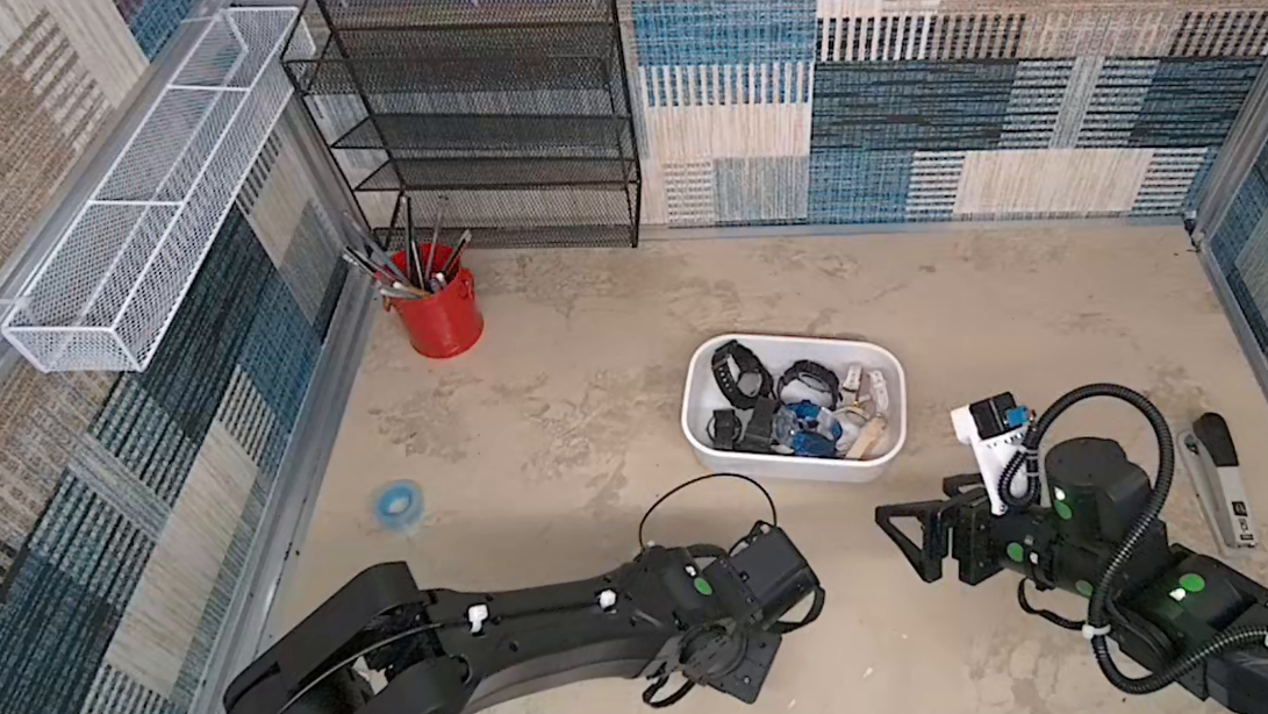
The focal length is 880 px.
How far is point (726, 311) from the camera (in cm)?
114.8
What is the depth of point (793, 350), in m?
1.018
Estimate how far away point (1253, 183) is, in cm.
115.7
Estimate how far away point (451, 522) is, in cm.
95.8
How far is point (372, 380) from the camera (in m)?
1.093
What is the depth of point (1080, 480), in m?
0.617
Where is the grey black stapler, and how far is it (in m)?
(1210, 448), 0.954 m
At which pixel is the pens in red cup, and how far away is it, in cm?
(417, 278), 107.0 cm
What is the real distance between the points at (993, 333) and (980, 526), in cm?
46.7
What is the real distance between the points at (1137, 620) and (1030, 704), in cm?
29.2
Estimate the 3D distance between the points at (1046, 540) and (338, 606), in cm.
49.9
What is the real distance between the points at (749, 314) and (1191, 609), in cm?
66.3
